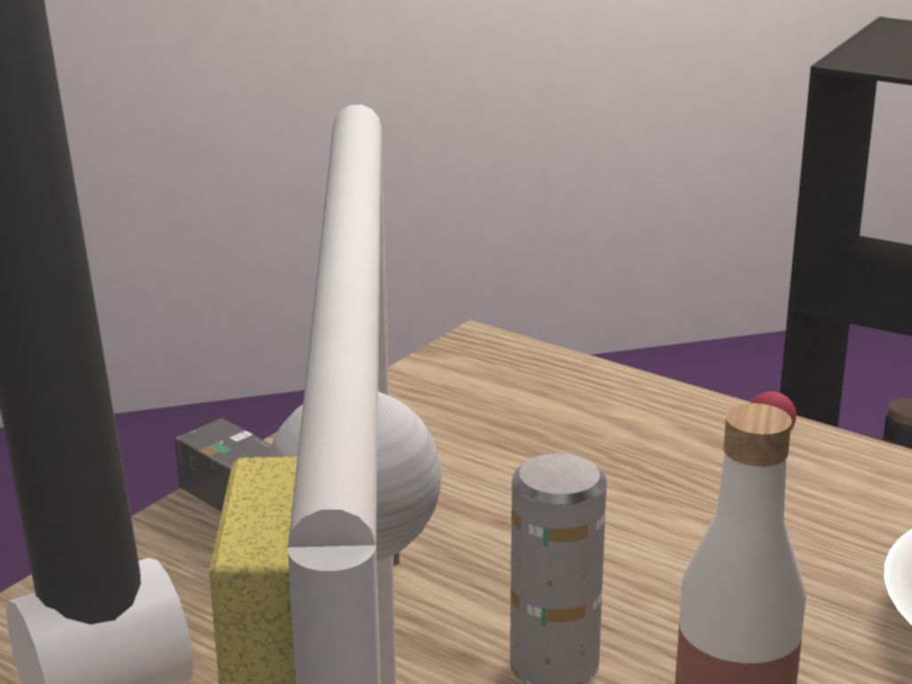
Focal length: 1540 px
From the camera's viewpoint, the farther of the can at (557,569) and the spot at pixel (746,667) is the can at (557,569).
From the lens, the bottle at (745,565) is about 0.724 m away.
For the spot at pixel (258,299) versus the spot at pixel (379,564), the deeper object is the spot at pixel (258,299).
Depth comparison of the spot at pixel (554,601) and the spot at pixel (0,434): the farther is the spot at pixel (0,434).
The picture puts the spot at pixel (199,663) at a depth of 0.926 m.
